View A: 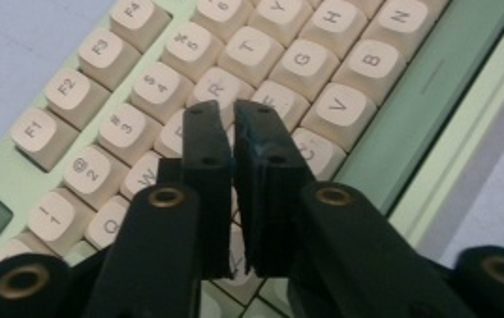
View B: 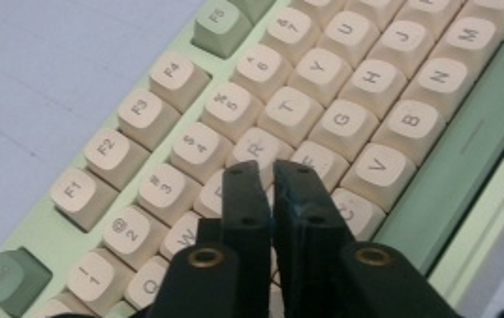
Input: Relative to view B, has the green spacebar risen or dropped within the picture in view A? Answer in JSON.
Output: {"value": "risen"}
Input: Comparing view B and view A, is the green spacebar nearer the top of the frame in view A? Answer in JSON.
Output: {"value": "yes"}
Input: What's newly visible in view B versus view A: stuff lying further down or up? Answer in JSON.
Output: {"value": "up"}
